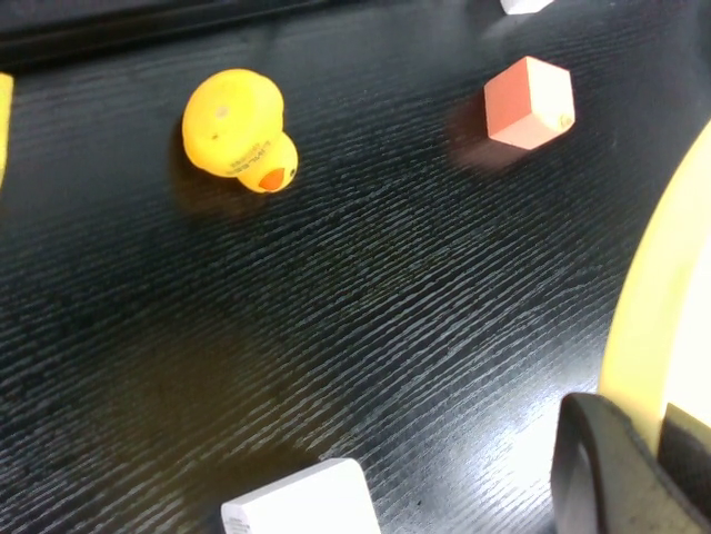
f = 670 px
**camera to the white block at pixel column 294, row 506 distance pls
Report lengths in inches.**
10.7 in

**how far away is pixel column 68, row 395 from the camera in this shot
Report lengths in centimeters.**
26.9 cm

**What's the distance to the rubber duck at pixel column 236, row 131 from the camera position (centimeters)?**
30.5 cm

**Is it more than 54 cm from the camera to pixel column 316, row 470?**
nope

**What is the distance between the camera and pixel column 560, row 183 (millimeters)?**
471 mm

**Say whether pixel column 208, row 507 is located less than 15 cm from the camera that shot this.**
nope

